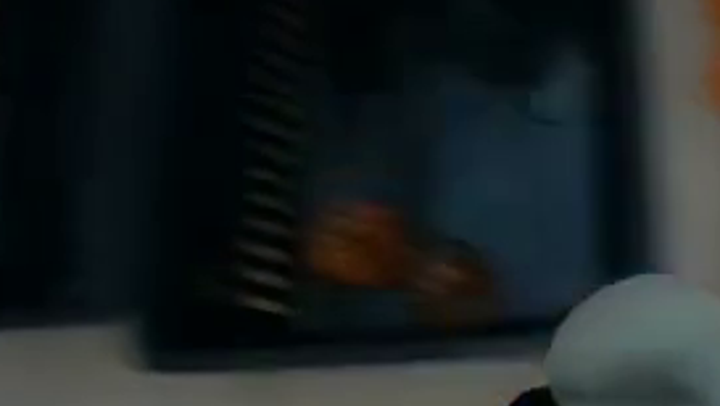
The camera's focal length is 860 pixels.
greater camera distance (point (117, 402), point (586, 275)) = point (117, 402)
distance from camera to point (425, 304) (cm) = 21.9
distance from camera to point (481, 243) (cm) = 22.5
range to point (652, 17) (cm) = 23.0
